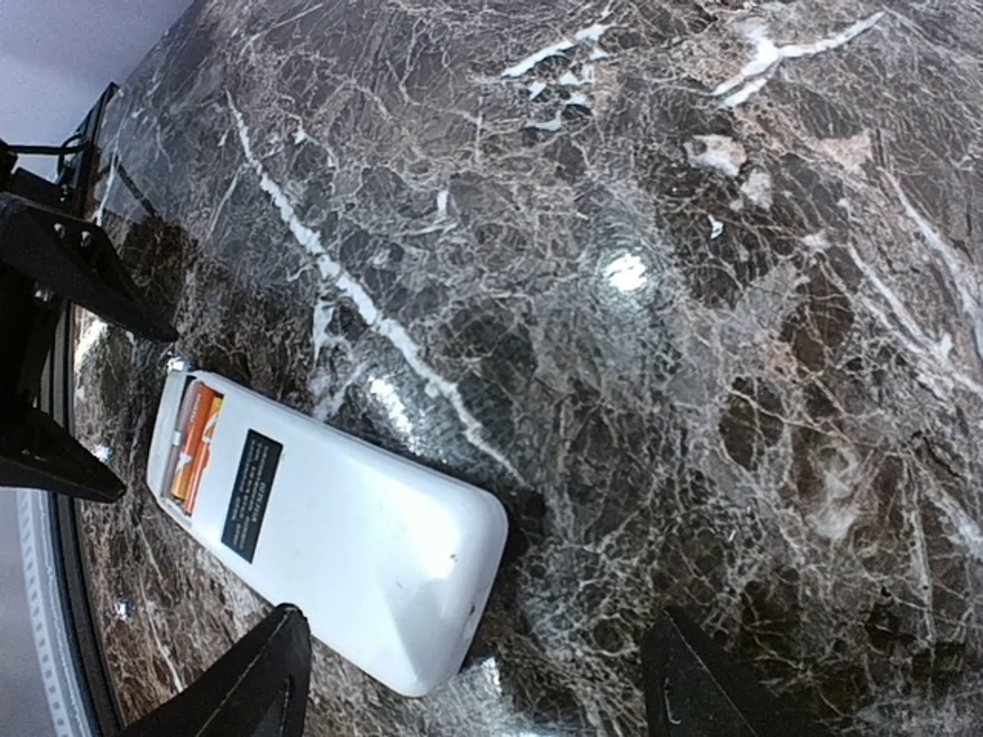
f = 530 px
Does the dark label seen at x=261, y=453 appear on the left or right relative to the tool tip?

left

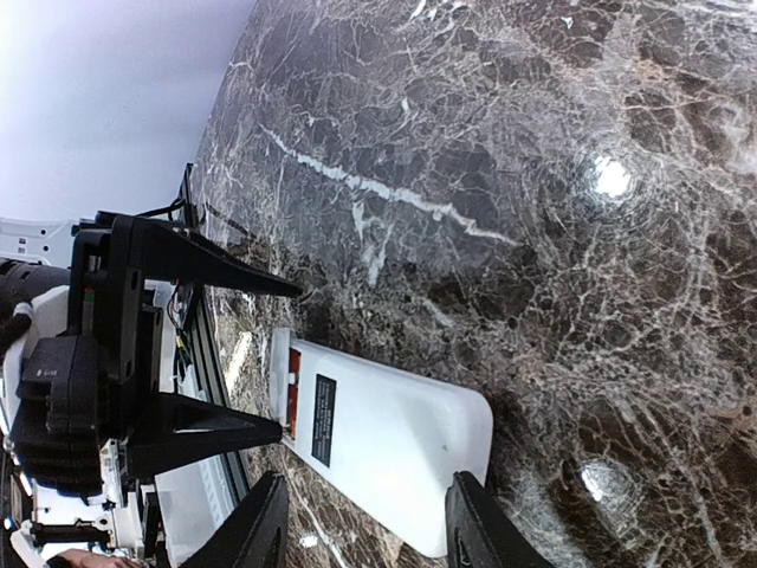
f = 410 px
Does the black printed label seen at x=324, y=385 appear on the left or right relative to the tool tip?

left

